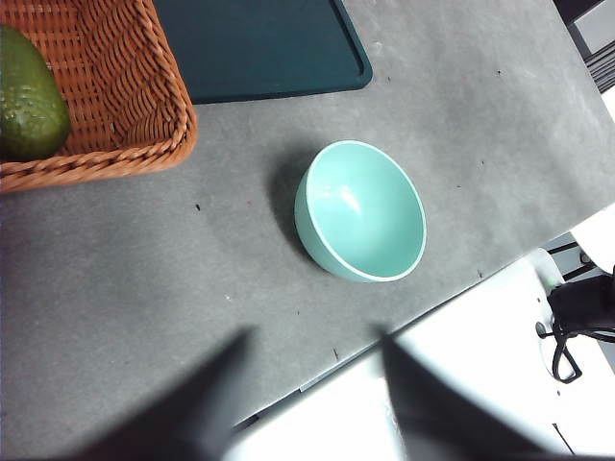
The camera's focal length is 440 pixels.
Input: How far should the hand move laterally to line up with the avocado @ 35,122?
1. left by 6 inches
2. right by 6 inches
Output: 1.
Input: How far laterally do the gripper fingers have to travel to be aligned with the basket @ 106,50?
1. right by 6 inches
2. left by 6 inches
Output: 2.
Input: Give the distance from the end effector fingertips to the bowl @ 359,215.
1. 46 inches
2. 23 inches
3. 12 inches
4. 6 inches
Output: 3.
Input: Seen from my wrist camera, is the basket @ 106,50 above or below my line, and how far?
1. down by 3 inches
2. up by 3 inches
Output: 2.
Input: How far in the gripper's pointing direction does the avocado @ 35,122 lie beyond the fingertips?
1. 2 inches
2. 5 inches
Output: 2.
Input: How far ahead, along the approach direction, is the basket @ 106,50 from the gripper fingers?
1. 4 inches
2. 9 inches
Output: 2.
